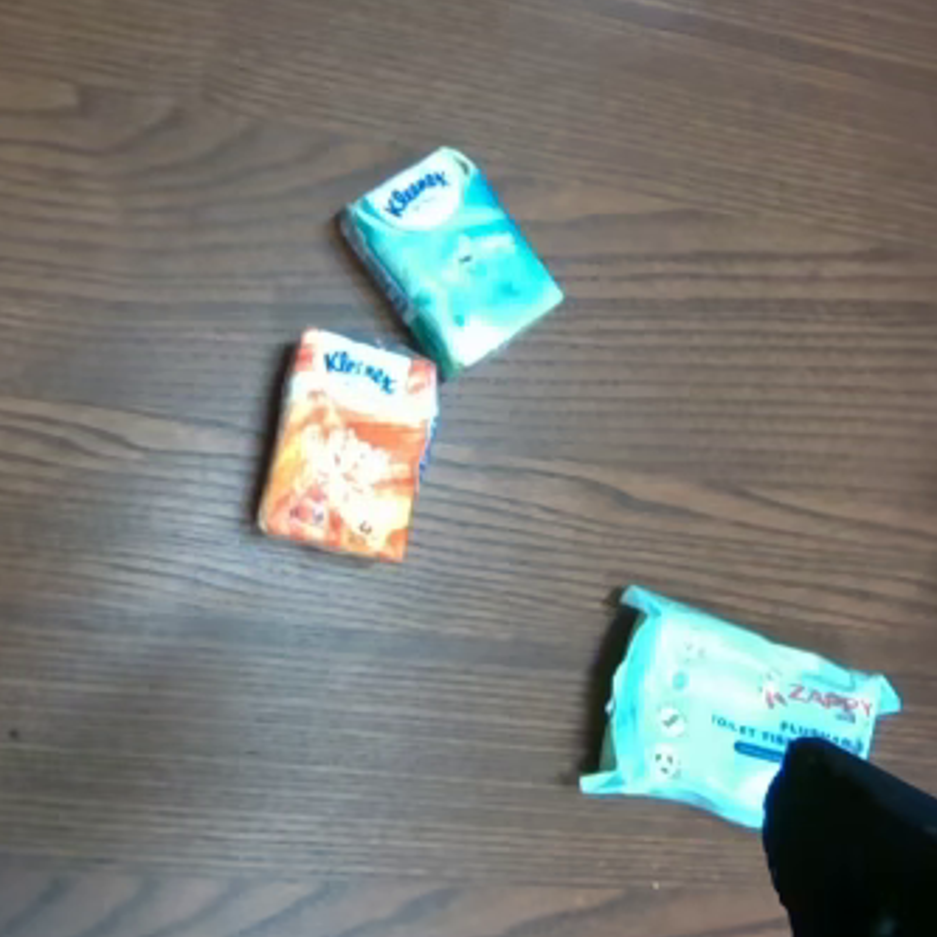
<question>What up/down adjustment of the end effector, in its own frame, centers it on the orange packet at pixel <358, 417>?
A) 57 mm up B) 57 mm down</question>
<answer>B)</answer>
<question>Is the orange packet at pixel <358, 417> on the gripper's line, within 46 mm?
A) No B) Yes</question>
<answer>A)</answer>
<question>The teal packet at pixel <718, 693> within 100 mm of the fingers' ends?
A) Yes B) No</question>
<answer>B)</answer>
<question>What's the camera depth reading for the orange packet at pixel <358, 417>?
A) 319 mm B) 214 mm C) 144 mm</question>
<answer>A)</answer>
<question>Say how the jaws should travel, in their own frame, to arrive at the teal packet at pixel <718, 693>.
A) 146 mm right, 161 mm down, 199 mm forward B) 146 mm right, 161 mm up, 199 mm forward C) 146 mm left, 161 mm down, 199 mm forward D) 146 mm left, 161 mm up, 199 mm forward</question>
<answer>A)</answer>
